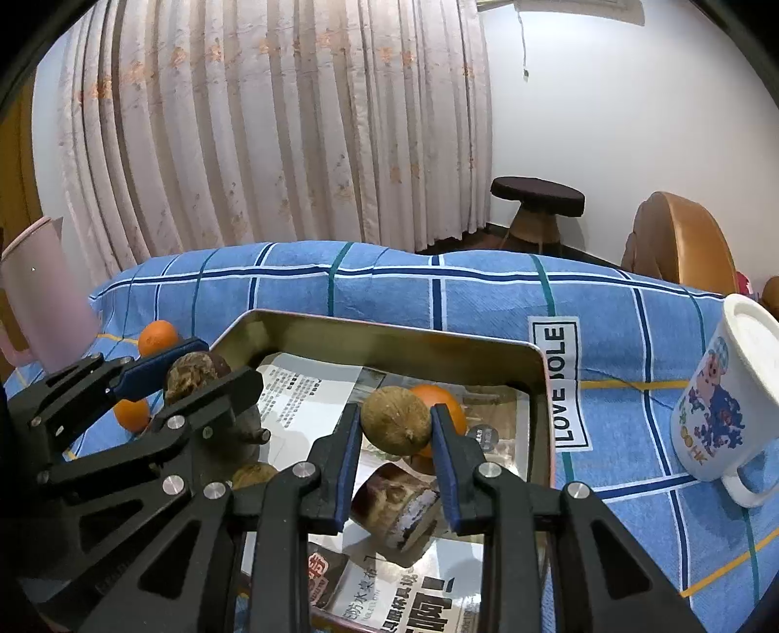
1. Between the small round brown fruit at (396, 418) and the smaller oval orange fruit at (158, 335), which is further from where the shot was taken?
the smaller oval orange fruit
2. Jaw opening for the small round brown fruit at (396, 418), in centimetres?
roughly 2.6 centimetres
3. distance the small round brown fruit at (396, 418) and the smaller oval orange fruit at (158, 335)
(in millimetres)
roughly 251 millimetres
